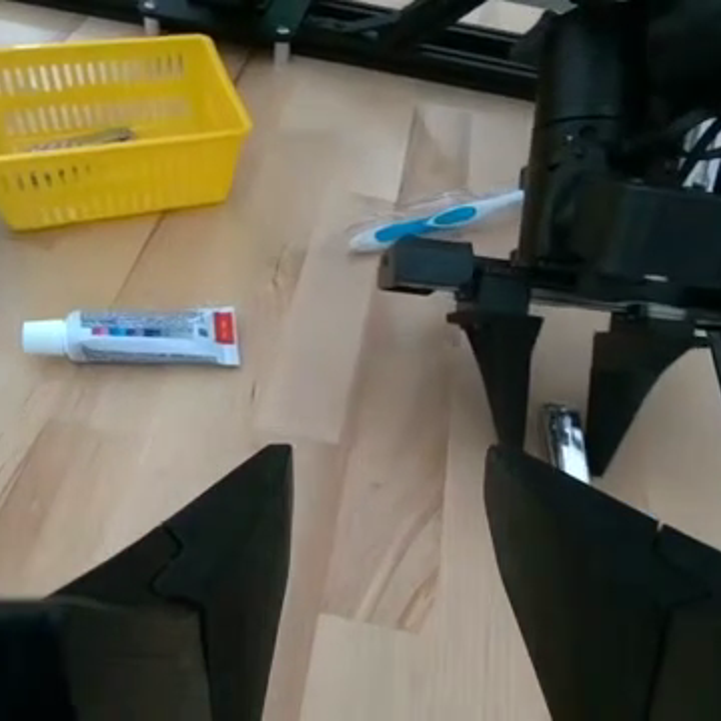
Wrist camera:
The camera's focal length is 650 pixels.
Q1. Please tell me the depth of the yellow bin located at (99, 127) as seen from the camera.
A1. About 0.428m

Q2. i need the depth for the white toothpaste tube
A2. About 0.305m

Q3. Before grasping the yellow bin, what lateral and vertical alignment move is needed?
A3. Left by 0.167m / up by 0.059m

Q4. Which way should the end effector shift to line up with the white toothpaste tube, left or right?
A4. Left

